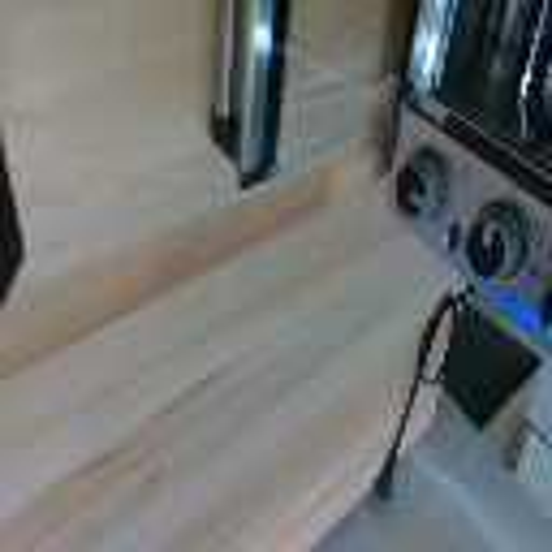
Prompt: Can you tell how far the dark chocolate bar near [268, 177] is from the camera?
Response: Not in this picture

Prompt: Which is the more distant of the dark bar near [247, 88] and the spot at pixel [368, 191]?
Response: The spot at pixel [368, 191]

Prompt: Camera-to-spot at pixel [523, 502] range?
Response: 80.0 cm

